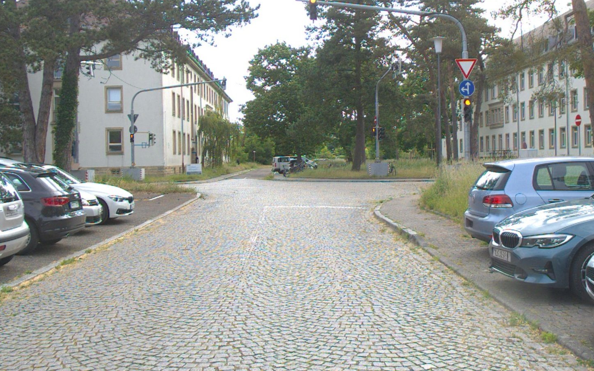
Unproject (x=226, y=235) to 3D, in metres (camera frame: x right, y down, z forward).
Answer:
(-1.46, 0.99, 13.79)

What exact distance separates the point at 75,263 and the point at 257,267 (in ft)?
11.6

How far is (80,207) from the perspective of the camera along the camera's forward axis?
40.8 ft

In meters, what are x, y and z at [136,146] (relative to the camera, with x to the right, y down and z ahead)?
(-13.86, -3.24, 57.50)

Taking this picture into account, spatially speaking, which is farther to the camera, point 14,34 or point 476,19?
point 476,19

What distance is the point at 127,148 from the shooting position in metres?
57.5

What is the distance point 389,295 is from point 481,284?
1.45 meters

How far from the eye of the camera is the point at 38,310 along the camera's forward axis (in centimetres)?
741

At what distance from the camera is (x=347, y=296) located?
7.38 m

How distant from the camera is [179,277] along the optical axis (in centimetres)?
904

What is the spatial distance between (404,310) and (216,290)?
237 cm

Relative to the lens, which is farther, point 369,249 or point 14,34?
point 14,34

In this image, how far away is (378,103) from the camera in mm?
48811

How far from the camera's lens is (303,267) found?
9.36 m

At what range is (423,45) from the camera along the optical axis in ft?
146

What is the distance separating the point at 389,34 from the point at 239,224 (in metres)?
41.2

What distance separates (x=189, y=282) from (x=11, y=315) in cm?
217

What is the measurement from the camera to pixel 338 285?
816cm

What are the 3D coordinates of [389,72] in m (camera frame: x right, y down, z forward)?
(6.56, -7.65, 46.22)

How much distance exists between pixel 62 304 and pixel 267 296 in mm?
2338

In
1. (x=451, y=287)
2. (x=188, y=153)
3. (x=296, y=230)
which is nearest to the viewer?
(x=451, y=287)

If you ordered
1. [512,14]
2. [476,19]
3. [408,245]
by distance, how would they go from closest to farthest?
[408,245]
[512,14]
[476,19]

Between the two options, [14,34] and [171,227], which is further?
[14,34]
